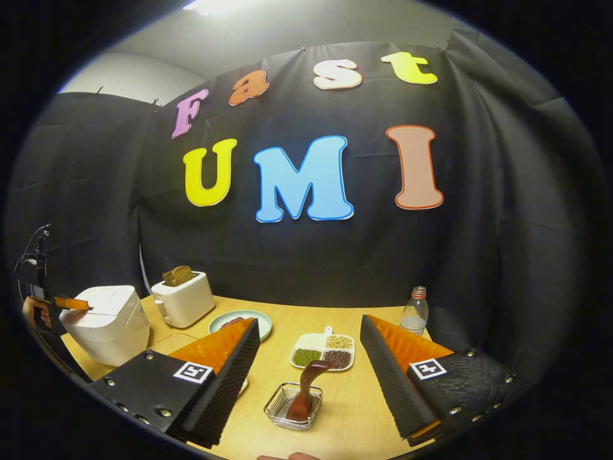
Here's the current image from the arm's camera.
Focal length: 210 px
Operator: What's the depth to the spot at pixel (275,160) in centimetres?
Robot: ~66.2 cm
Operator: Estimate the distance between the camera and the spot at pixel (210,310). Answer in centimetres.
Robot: ~66.9 cm
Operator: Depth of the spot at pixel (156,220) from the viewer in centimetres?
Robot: ~88.2 cm
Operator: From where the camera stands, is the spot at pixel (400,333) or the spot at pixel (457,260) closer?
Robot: The spot at pixel (400,333)
